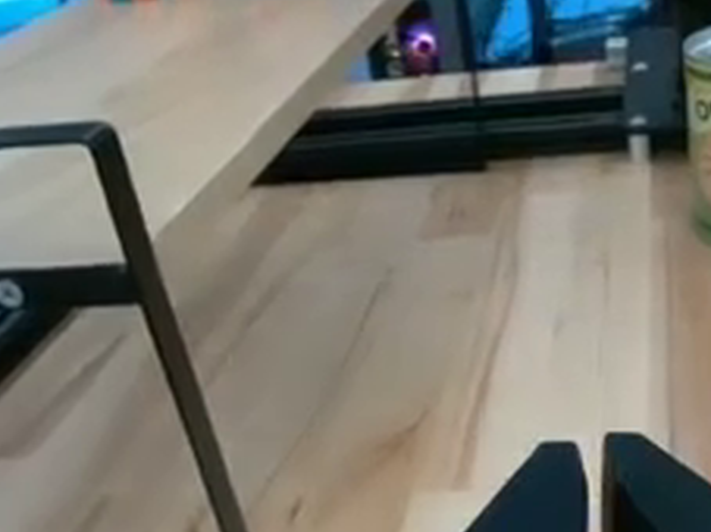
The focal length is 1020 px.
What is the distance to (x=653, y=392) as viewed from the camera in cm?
40.5

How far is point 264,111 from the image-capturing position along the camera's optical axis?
33.5cm

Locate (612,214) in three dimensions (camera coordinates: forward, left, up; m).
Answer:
(0.555, -0.144, 0.029)

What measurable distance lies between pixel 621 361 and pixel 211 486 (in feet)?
0.70

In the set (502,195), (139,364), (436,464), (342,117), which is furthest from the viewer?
(342,117)

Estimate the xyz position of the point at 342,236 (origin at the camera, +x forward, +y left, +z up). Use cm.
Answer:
(59.5, 0.5, 1.7)

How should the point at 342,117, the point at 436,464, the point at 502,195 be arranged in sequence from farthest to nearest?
1. the point at 342,117
2. the point at 502,195
3. the point at 436,464

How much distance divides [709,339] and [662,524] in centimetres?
37.6

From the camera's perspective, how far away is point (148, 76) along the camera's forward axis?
0.40 metres

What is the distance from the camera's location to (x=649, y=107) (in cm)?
61.8

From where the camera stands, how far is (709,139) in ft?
1.58

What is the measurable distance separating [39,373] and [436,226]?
0.22m

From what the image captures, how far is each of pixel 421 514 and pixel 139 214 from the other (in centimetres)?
17.6

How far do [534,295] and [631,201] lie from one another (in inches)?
4.29

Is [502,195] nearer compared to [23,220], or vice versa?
[23,220]

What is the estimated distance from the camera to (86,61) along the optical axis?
0.44 metres

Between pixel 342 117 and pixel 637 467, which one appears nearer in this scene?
pixel 637 467

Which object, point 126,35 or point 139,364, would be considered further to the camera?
point 139,364

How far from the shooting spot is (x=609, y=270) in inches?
19.76

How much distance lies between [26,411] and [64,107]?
17.1 centimetres

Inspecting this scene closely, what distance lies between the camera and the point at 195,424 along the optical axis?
10.75 inches

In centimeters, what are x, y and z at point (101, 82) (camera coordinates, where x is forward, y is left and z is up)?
(40.4, 9.4, 6.9)

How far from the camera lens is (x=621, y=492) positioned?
87 millimetres
